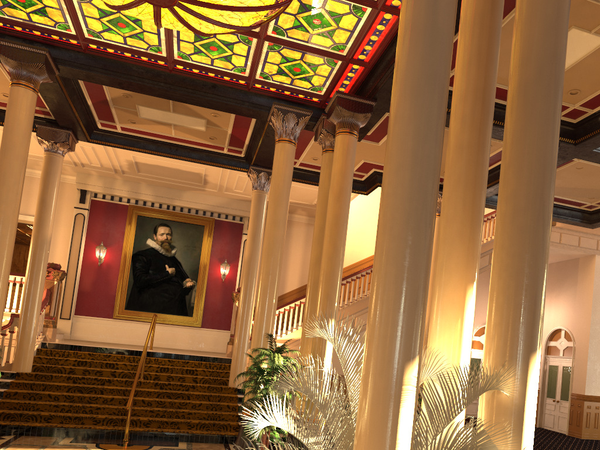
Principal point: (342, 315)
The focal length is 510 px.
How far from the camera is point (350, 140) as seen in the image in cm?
795

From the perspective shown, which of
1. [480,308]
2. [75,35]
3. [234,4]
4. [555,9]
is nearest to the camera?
[555,9]

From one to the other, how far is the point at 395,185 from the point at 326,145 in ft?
20.3

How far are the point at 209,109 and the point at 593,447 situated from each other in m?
12.9

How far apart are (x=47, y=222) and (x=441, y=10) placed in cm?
978

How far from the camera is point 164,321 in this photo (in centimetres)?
1548

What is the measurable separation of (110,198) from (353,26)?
36.5 feet

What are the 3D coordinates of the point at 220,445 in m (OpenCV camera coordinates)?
(-2.22, 2.43, 9.56)

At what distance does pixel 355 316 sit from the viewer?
13.6 metres

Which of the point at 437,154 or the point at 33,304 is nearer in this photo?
the point at 437,154

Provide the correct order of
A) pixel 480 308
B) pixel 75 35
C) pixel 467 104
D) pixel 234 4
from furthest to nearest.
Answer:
1. pixel 480 308
2. pixel 75 35
3. pixel 234 4
4. pixel 467 104

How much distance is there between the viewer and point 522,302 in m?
3.16

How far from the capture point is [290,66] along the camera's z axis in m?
7.73

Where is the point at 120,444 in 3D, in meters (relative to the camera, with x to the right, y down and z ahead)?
(-3.76, 2.23, 8.81)

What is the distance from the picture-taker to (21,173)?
7455 millimetres

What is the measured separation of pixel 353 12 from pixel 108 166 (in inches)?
388

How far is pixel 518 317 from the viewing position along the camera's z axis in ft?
10.4

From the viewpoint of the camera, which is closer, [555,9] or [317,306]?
[555,9]

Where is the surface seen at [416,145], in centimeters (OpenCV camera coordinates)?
(43, -100, 298)

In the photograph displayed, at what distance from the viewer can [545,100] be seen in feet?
10.7

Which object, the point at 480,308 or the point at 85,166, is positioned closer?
the point at 85,166

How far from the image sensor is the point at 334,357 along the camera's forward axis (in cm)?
1338

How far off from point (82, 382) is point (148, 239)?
6.34 metres
